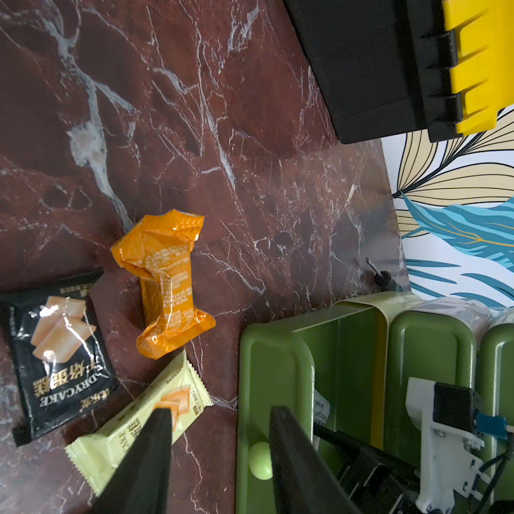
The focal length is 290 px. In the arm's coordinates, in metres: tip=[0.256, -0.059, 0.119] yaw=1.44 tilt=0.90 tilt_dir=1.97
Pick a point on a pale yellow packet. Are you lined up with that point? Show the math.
Pale yellow packet: at (121, 431)
Going straight down, the gripper lands at: (95, 347)
Gap right in the picture: about 0.013 m
Gap up in the picture: about -0.050 m
Picture right, in the arm's axes = (cos(yaw), sin(yaw)) = (cos(1.44), sin(1.44)) = (0.130, 0.991)
Picture up, in the arm's axes = (-sin(yaw), cos(yaw)) = (-0.991, 0.130)
Move = gap right * picture right + gap up * picture up = 0.013 * (0.130, 0.991) + (-0.050) * (-0.991, 0.130) = (0.051, 0.006) m
New position = tip + move = (0.256, -0.059) + (0.051, 0.006) = (0.307, -0.053) m
Distance to move = sqrt(0.051^2 + 0.006^2) = 0.051 m
Lined up (within 0.02 m)? 0.051 >= 0.02, so no
